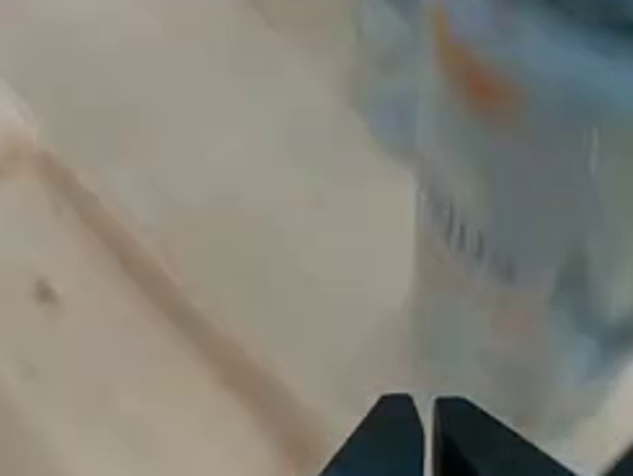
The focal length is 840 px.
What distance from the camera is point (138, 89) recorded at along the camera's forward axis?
10.90 inches

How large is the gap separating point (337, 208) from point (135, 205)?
61mm

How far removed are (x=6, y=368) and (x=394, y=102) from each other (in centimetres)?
25.0

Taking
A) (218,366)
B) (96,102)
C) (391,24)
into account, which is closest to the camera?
(391,24)

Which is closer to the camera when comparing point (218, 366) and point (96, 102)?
point (96, 102)

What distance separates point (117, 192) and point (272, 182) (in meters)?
0.048

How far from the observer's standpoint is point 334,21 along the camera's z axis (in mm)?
282

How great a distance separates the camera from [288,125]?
0.265 m

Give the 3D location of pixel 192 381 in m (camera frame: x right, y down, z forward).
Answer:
(-0.056, 0.066, 0.383)

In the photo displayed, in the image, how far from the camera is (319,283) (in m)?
0.241

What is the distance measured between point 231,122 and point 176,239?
4.2cm

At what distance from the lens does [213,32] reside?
11.18 inches

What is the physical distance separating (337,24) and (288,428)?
0.178m

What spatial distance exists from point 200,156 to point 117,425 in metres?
0.166

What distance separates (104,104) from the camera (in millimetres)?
275

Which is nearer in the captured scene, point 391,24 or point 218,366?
point 391,24

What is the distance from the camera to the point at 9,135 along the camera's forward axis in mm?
451

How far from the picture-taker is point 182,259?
0.249 m

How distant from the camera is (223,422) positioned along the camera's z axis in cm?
37.3

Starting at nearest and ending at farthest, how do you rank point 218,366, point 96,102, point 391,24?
point 391,24 < point 96,102 < point 218,366

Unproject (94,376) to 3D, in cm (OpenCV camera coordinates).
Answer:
(-10.1, 6.4, 38.7)

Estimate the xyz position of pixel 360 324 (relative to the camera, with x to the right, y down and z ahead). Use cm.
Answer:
(1.3, 2.4, 23.4)

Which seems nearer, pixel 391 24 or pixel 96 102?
pixel 391 24
